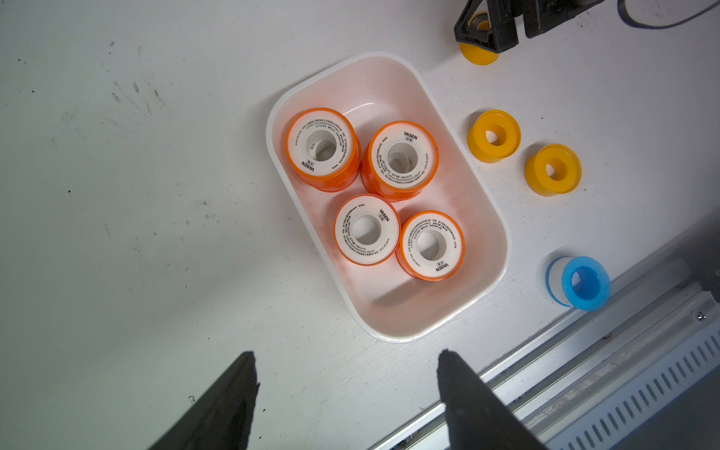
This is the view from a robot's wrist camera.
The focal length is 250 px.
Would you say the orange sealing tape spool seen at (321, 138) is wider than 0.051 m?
yes

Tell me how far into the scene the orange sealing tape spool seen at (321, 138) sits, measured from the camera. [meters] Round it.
0.26

